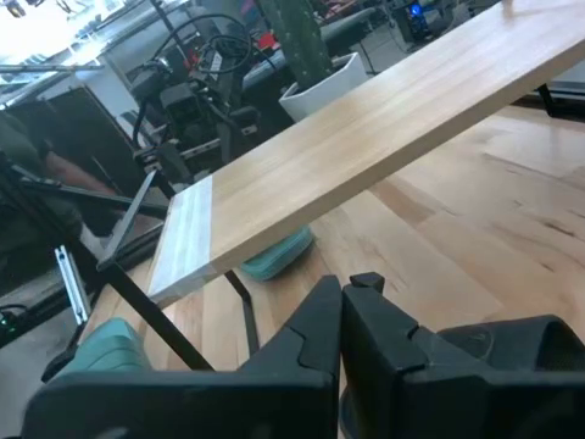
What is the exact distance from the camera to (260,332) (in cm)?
39.8

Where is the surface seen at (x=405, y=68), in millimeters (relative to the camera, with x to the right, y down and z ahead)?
(104, -139, 364)

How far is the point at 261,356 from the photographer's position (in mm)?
62

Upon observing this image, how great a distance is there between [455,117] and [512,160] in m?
0.241

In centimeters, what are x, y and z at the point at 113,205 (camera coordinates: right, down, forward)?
(-32.2, -2.5, 72.0)

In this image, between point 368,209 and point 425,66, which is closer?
point 425,66

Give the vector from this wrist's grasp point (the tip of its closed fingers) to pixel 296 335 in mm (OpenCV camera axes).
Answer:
(-12, 1, -39)

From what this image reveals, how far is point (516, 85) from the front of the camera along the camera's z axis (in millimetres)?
222

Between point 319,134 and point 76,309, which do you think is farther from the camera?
point 76,309

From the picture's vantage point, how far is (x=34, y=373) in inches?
23.64

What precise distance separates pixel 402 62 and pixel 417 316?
241mm

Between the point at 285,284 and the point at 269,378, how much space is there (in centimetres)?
41.4

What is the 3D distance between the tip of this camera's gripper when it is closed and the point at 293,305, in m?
0.307

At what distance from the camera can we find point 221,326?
444mm

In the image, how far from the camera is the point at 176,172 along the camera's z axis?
1.781 feet

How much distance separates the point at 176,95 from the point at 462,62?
39.2cm

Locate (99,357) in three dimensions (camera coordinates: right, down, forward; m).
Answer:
(-0.200, 0.143, 0.411)

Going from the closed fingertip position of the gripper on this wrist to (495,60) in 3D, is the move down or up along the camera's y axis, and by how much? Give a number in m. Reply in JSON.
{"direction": "up", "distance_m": 0.127}

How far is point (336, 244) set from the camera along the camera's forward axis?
45.9cm

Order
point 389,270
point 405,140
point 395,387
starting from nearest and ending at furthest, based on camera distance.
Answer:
1. point 395,387
2. point 405,140
3. point 389,270

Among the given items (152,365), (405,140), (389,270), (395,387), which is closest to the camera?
(395,387)

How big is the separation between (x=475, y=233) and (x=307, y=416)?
357 millimetres

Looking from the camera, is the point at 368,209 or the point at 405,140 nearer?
the point at 405,140

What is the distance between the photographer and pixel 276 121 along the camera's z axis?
3.821 ft

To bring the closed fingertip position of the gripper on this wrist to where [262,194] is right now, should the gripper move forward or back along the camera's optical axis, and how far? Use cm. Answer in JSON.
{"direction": "forward", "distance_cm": 16.8}

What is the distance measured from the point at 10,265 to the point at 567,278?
0.900 m

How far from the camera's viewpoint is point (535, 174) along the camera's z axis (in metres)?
0.376
